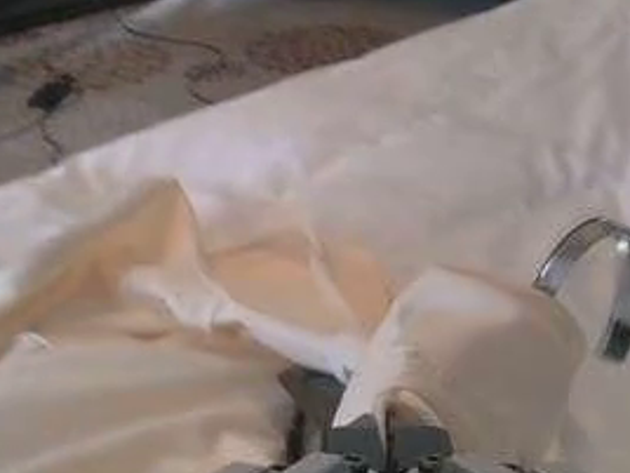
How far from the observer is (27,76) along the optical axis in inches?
112.74

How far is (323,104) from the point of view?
2.872 ft

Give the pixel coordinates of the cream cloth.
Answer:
[461, 351]

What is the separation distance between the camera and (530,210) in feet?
2.300

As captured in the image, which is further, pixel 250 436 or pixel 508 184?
pixel 508 184

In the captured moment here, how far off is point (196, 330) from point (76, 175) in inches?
11.55

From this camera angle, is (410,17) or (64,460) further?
(410,17)

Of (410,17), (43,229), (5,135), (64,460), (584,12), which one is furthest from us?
(410,17)

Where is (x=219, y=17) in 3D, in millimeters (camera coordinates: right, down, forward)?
(-349, -803, 3390)

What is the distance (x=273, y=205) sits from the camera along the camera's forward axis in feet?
2.345

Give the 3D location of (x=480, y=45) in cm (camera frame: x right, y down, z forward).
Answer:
(18.8, -21.6, 104.4)

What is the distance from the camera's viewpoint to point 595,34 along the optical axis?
3.569 ft

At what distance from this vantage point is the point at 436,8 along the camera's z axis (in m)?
3.455

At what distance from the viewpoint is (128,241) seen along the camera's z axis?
60.0cm

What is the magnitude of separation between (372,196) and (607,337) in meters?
0.230

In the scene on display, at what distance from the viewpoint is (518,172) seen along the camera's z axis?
745mm

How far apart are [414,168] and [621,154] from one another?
180 millimetres

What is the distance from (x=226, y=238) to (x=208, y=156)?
14.6 cm
